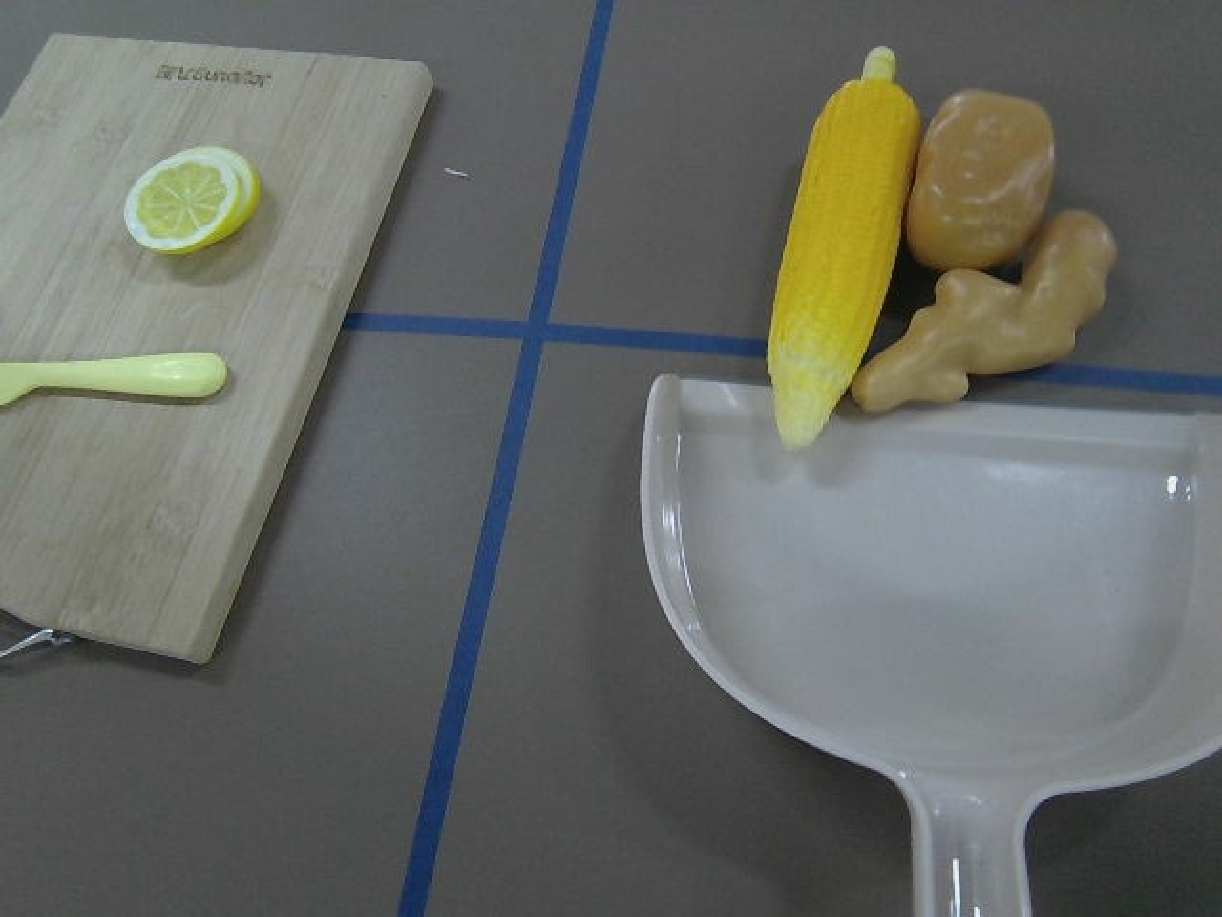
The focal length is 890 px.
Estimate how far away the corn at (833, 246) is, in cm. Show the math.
Real size ≈ 4.7 cm
Edge pixels: (787, 236), (895, 261)
Size in pixels = √((895 − 787)² + (261 − 236)²) = 111 px
Depth = focal length × real size / size in pixels = 890 × 4.7 / 111 = 37.7 cm
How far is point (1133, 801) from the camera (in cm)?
31.6
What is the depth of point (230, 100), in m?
0.48
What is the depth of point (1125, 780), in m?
0.27
